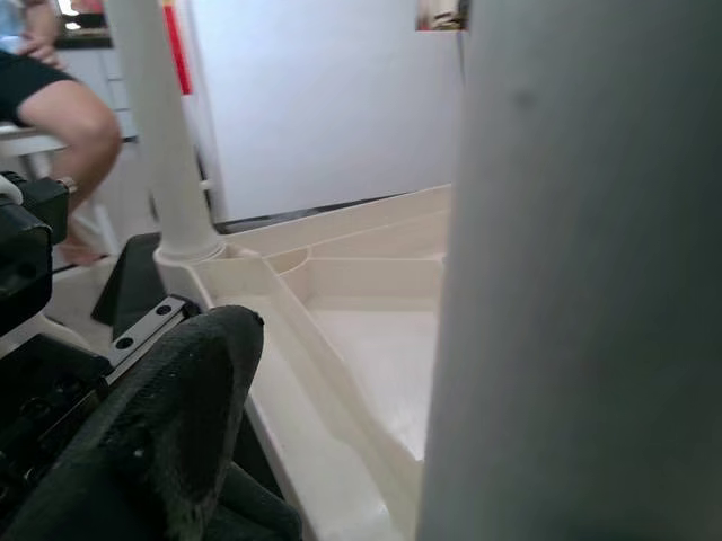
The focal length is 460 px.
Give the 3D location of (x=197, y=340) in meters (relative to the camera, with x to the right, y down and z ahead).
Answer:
(-0.027, 0.012, 0.075)

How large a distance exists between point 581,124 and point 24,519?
0.073 meters

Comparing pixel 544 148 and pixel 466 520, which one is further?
pixel 466 520

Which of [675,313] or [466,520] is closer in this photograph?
[675,313]

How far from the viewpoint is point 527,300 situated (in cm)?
7.4

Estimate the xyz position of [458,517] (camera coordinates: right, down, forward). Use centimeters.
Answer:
(2.1, 5.4, 9.7)

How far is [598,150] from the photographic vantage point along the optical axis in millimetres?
60

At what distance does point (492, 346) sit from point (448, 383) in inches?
0.70

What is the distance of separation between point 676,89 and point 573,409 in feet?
0.166

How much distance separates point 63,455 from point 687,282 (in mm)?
90

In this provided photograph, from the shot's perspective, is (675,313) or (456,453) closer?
(675,313)

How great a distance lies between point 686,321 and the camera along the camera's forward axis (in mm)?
62

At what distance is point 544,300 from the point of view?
0.073 m

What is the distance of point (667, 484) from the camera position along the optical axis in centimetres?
6.9

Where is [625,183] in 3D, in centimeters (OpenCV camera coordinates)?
(3.5, -1.1, 6.1)

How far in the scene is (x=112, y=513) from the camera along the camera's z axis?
0.054 m

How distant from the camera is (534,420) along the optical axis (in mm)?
76

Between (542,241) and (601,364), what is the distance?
0.021 m

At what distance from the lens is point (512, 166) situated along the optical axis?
0.074m

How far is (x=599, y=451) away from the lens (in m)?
0.073
